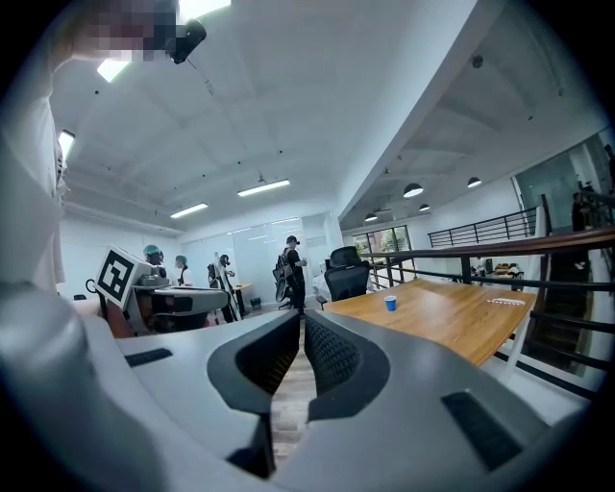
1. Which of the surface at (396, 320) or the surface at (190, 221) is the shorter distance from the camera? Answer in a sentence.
Between the surface at (396, 320) and the surface at (190, 221), the lens is nearest to the surface at (396, 320).
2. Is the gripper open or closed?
The gripper is slightly open, with a gap between its jaws.
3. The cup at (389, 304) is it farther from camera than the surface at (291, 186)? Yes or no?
No.
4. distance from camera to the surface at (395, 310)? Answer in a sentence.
The distance between the lens and the surface at (395, 310) is 0.78 meters.
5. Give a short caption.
Gripper's view of a bright loft office
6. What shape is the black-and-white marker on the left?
square
